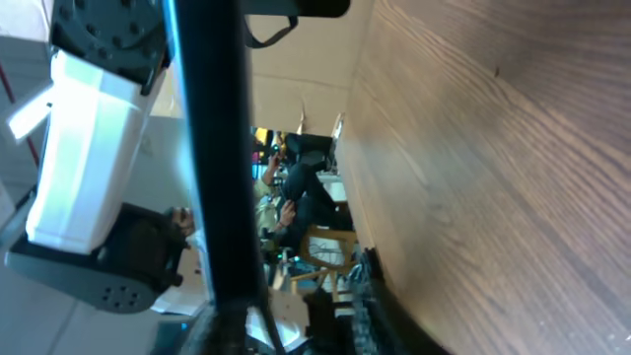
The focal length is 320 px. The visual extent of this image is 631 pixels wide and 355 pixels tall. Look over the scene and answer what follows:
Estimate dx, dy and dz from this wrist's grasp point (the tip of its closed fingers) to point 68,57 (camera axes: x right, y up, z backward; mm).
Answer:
(-153, 109, -104)

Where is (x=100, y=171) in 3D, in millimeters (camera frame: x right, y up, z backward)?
(-165, 4, -246)

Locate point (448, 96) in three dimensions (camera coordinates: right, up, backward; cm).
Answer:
(17.1, 10.1, -40.3)

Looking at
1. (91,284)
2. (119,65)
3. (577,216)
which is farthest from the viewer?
(91,284)

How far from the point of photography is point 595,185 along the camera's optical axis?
0.733ft

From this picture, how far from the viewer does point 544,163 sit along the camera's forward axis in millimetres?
263

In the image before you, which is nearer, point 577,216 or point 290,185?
point 577,216

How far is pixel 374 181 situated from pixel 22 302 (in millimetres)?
3899

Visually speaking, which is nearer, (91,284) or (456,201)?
(91,284)

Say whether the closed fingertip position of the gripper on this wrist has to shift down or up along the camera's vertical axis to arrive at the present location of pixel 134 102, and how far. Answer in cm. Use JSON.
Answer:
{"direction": "up", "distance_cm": 8.5}

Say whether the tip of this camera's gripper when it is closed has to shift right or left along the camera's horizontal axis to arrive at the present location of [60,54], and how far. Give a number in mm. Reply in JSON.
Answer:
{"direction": "left", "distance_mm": 157}

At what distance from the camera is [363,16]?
2.387 feet

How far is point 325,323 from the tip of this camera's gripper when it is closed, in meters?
0.394

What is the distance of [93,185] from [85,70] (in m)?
0.094

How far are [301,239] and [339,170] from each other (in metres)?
1.023

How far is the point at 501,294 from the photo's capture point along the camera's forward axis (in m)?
0.297

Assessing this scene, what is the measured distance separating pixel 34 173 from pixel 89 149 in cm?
391.7

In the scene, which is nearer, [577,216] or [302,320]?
[577,216]

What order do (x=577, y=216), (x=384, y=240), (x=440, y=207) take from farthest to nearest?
(x=384, y=240) > (x=440, y=207) > (x=577, y=216)

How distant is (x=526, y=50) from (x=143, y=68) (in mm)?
319

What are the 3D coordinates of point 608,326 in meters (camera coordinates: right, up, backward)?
(0.195, -0.100, -0.210)

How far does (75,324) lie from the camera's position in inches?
121.91

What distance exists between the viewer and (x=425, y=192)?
17.20 inches

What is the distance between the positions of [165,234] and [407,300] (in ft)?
1.113

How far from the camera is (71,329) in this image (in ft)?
9.993

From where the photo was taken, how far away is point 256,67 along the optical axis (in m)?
0.770

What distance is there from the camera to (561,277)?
0.242 m
